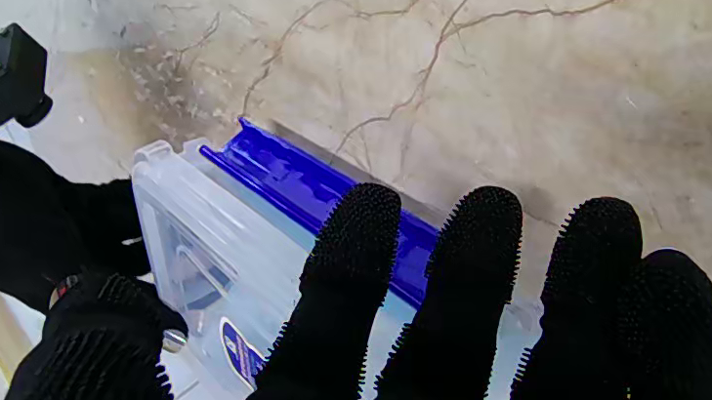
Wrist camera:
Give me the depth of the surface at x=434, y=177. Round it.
21 cm

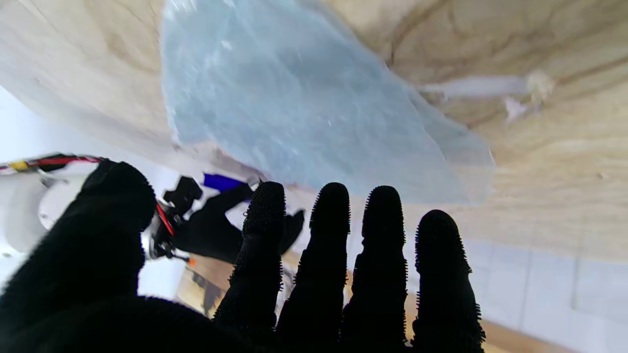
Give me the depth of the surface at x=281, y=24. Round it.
12 cm

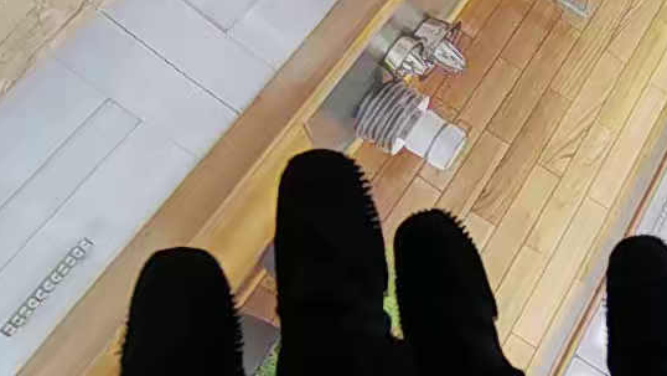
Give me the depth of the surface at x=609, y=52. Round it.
64 cm

